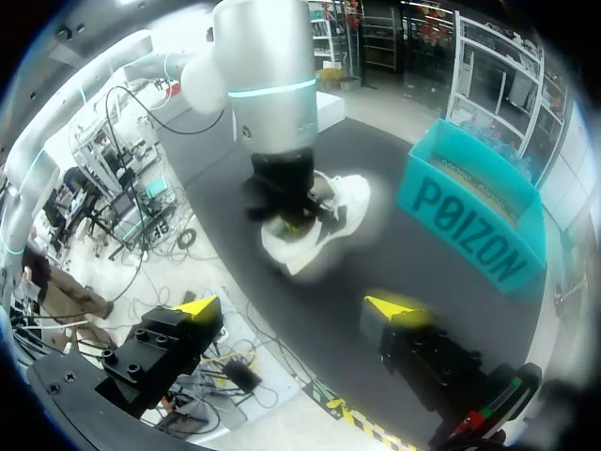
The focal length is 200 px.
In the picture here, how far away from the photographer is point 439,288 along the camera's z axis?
31.6cm

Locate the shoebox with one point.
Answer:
[467,234]

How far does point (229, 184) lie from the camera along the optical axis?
59.7 cm

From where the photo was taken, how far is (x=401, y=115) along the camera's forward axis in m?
2.15

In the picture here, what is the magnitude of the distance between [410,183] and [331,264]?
0.807ft

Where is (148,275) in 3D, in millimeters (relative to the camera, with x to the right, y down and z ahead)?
(-1272, 421, 1366)

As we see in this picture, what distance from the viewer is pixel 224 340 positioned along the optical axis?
912mm

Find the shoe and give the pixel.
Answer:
[331,218]

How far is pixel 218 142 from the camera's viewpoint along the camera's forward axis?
79.2cm

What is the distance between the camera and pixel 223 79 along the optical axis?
0.15 metres

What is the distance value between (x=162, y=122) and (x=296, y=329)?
203.2 cm

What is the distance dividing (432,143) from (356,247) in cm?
40.7

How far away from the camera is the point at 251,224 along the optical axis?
0.49m

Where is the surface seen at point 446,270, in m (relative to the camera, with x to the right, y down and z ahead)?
(0.334, 0.093, 0.333)

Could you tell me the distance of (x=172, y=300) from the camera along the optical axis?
3.970ft

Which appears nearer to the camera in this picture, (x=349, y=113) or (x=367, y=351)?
(x=367, y=351)

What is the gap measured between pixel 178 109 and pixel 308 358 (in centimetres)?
223.4

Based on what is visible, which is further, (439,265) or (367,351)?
(439,265)

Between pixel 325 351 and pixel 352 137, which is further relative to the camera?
pixel 352 137
